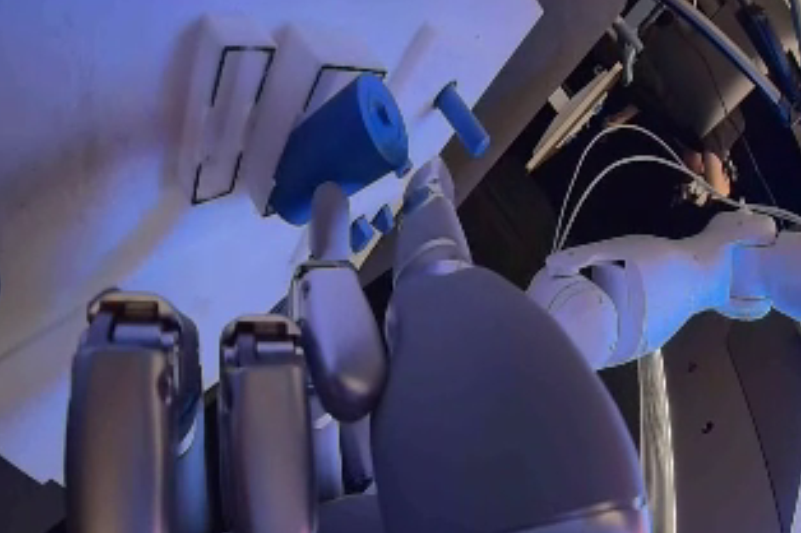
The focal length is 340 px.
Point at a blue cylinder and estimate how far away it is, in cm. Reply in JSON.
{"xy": [358, 136], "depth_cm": 11.6}
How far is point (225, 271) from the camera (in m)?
0.190
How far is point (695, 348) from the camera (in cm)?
206.3
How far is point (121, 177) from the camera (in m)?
0.090
